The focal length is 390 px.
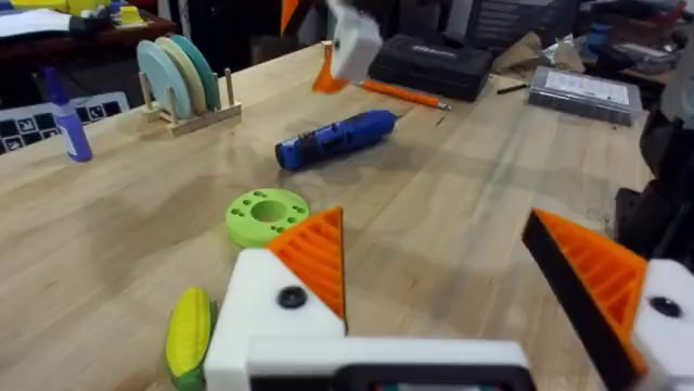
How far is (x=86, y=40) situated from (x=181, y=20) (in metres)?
1.404

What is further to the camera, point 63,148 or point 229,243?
point 63,148

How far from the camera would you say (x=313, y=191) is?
49.2 cm

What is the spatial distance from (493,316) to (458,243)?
0.096m

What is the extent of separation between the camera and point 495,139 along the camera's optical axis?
646 mm

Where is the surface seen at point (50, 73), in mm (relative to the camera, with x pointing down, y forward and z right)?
(-143, 449, -334)

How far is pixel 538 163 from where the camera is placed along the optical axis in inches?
23.33

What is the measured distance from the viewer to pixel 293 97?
72.6 centimetres

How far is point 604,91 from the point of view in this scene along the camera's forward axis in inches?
31.31

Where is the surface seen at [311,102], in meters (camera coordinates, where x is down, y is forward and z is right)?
(-0.175, 0.714, -0.058)

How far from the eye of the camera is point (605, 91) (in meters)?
0.796

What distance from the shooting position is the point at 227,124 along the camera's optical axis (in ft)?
2.028

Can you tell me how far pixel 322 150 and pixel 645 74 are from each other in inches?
70.05

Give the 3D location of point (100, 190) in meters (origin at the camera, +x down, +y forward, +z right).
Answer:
(-0.010, 0.462, -0.285)

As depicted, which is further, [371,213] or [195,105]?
[195,105]

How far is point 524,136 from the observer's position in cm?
66.7

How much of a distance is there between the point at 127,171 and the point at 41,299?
0.202m

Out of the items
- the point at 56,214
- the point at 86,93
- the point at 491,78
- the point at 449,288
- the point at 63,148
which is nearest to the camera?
the point at 449,288

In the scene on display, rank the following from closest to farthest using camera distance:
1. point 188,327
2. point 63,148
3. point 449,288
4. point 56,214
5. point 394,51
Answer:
1. point 188,327
2. point 449,288
3. point 56,214
4. point 63,148
5. point 394,51

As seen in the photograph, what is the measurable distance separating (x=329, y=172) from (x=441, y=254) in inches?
7.56

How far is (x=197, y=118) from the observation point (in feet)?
1.944

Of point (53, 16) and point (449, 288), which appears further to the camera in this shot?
point (53, 16)

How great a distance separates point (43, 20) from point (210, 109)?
1068 mm
